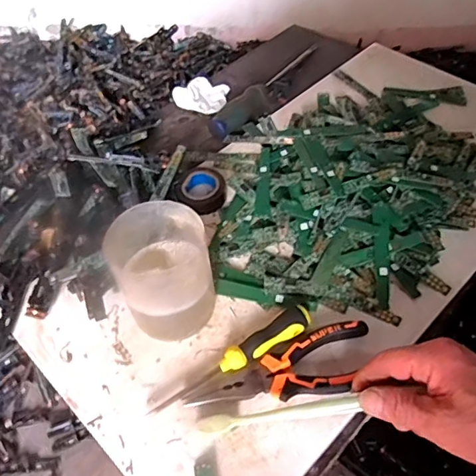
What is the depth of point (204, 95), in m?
0.650
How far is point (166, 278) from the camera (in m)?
0.379
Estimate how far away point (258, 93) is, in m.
0.644
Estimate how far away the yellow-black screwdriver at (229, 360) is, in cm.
41.4
